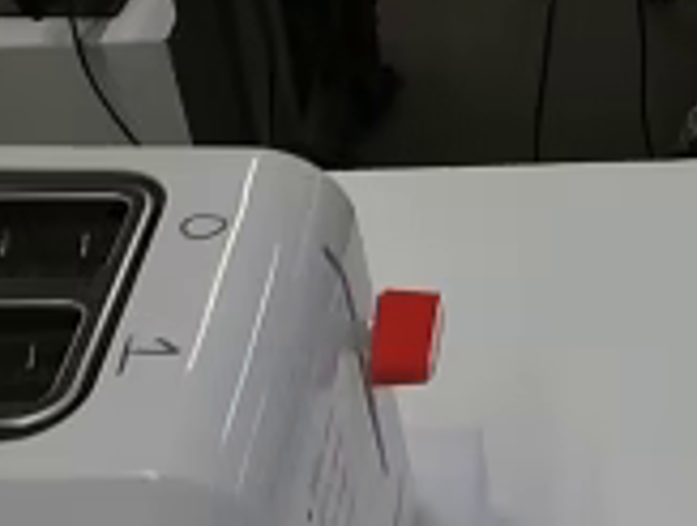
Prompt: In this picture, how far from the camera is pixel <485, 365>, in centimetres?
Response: Depth: 61.2 centimetres.

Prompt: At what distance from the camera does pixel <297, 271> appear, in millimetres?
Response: Roughly 374 millimetres from the viewpoint.

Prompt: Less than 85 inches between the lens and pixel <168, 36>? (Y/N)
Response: Y

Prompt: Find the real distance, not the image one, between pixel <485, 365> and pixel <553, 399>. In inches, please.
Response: 1.6 inches or so.

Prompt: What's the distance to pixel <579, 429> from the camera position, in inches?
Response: Close to 22.5 inches.

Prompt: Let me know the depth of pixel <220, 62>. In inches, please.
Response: Looks like 55.1 inches.

